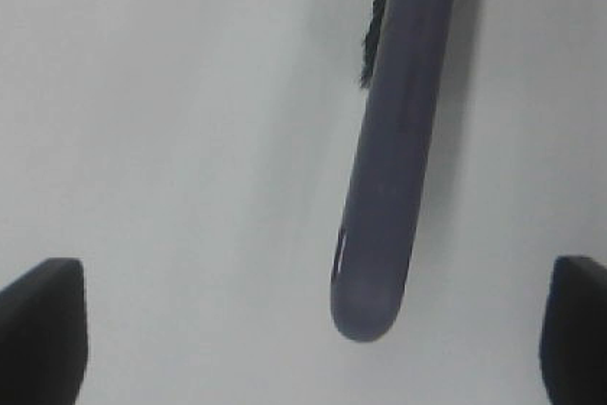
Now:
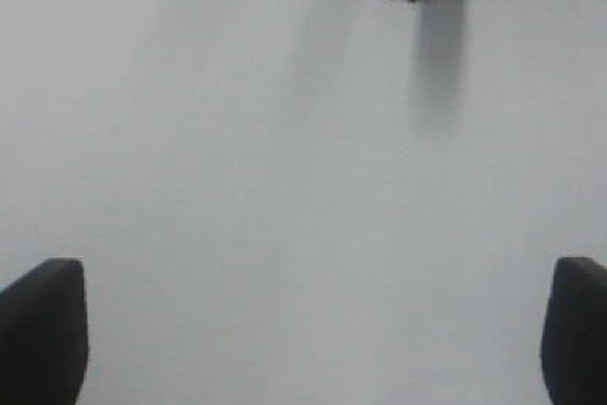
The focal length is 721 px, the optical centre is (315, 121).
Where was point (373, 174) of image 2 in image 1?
[345, 372]
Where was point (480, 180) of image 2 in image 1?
[461, 381]
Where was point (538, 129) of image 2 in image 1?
[531, 309]
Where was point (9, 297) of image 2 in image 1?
on the gripper
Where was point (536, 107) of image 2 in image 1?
[533, 276]
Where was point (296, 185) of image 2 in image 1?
[261, 388]
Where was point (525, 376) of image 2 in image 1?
out of view
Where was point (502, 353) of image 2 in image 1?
out of view
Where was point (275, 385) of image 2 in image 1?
out of view
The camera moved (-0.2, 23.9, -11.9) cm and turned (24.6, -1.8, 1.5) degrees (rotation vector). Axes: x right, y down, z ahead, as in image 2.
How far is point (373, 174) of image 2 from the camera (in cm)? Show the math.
In image 1: (345, 372)
Lens distortion: small
Corrected for the turn = (345, 372) rotated by (-24.6, 1.8, -1.5) degrees = (394, 812)
Parallax in y = 812 − 174 = 638 px
Pixels from centre = 812 − 121 = 691 px
Depth = (focal length × move down − pixels from centre × move ahead) / parallax = (721 × 23.9 − 691 × (-11.9)) / 638 = (17231.9 − (-8222.9)) / 638 = 25454.8 / 638 = 39.9 cm
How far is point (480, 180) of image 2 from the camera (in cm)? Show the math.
In image 1: (461, 381)
Lens distortion: small
Corrected for the turn = (461, 381) rotated by (-24.6, 1.8, -1.5) degrees = (550, 826)
Parallax in y = 826 − 180 = 646 px
Pixels from centre = 826 − 121 = 705 px
Depth = (focal length × move down − pixels from centre × move ahead) / parallax = (721 × 23.9 − 705 × (-11.9)) / 646 = (17231.9 − (-8389.5)) / 646 = 25621.4 / 646 = 39.7 cm
